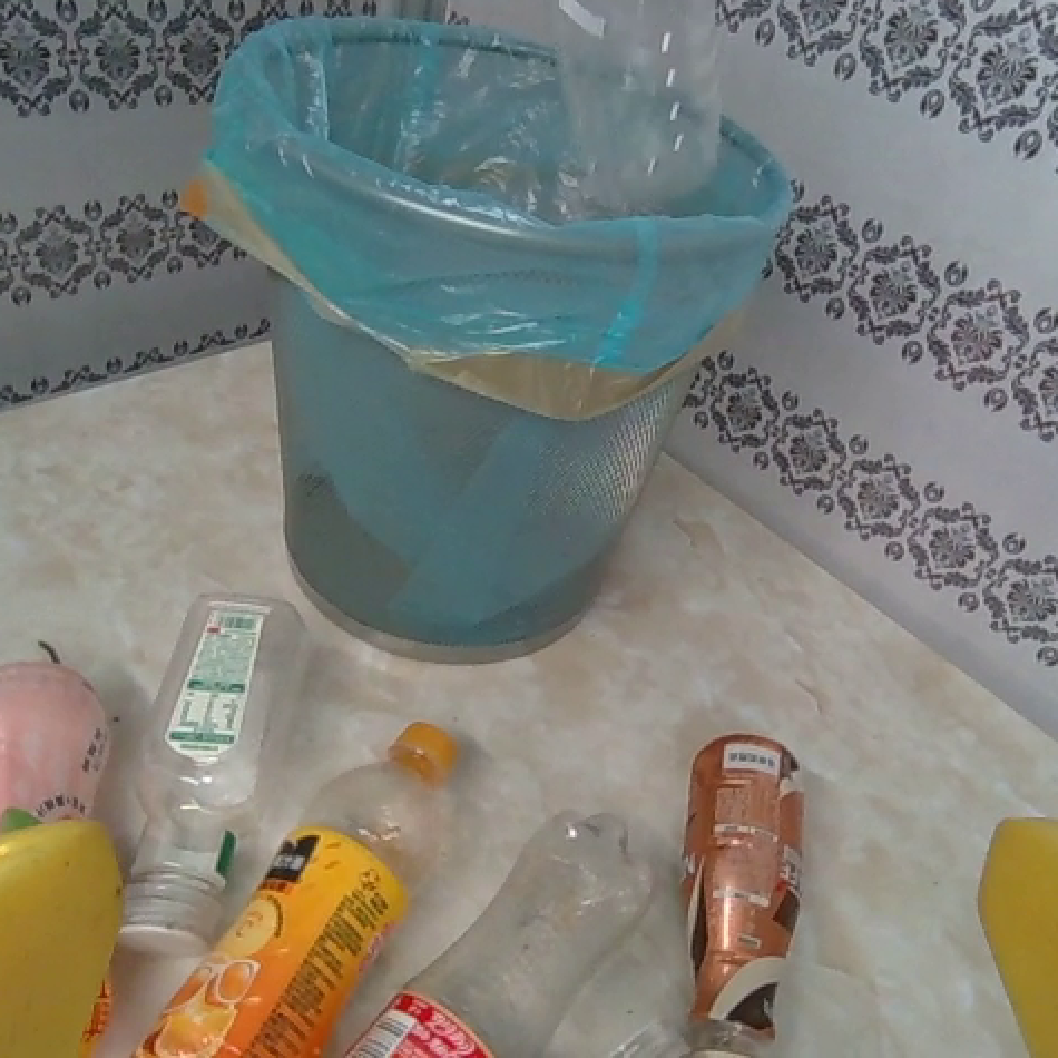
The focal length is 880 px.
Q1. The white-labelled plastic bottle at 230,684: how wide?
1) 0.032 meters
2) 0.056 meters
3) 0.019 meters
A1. 2

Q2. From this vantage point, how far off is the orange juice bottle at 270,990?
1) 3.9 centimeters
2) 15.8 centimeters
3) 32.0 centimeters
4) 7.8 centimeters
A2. 3

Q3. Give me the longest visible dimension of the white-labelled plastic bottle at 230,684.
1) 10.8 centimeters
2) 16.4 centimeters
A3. 2

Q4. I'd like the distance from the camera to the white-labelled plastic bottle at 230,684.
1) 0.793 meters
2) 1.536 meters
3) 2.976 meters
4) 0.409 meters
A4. 4

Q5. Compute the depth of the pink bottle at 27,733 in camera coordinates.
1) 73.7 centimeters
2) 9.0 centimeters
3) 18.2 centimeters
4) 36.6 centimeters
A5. 4

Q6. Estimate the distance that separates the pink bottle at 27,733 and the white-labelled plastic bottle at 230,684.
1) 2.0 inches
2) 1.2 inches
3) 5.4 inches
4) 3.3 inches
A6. 4

